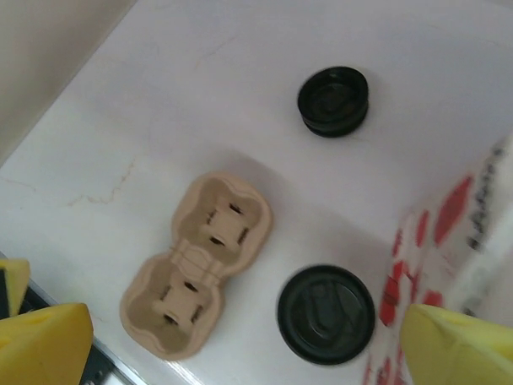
In this image, should the gripper shift left or right to widen the gap between itself and the takeout coffee?
left
Relative to the takeout coffee @ (325, 313), how far left/right, up/down and forward/back is the loose black lid @ (333, 102), using the camera's directions?
right by 0.050 m; up by 0.230 m; forward by 0.152 m
